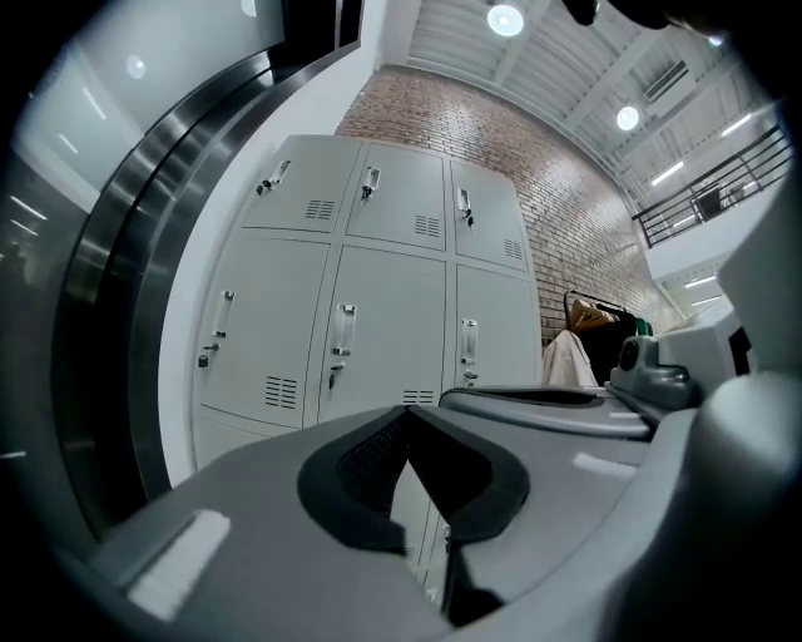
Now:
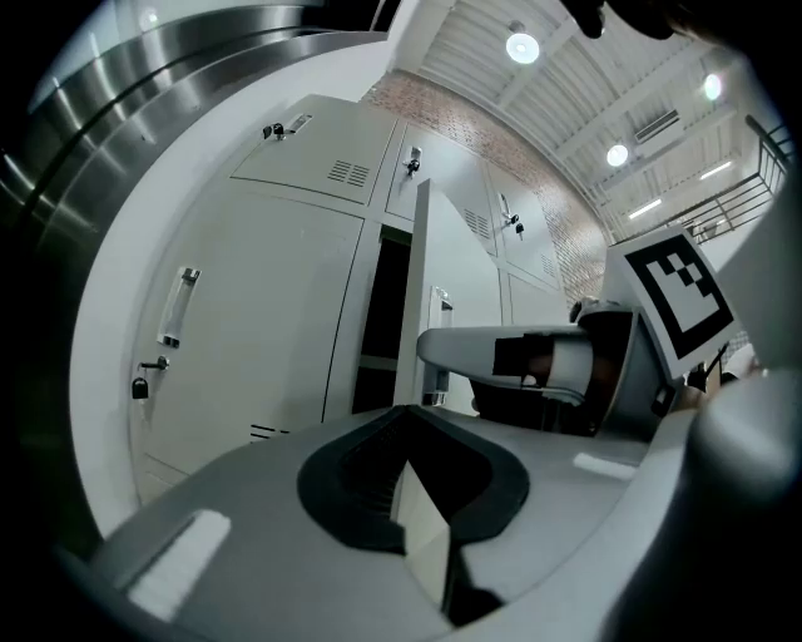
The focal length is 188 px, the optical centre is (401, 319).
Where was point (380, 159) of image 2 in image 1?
[343, 190]
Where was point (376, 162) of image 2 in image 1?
[340, 193]
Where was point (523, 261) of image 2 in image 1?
[478, 250]
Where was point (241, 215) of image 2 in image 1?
[252, 254]
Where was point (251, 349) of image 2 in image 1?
[266, 335]
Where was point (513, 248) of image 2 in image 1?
[466, 240]
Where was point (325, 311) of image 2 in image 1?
[306, 310]
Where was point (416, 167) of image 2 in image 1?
[369, 191]
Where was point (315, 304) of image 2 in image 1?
[300, 306]
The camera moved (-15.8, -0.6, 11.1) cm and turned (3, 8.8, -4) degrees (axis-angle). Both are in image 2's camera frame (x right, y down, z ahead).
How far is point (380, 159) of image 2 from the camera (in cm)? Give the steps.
Same point in image 1: (343, 190)
Lens distortion: too large to triangulate
Estimated depth ≈ 32.7 cm
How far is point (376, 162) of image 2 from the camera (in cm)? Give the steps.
Same point in image 1: (340, 193)
Lens distortion: too large to triangulate
Estimated depth ≈ 32.2 cm
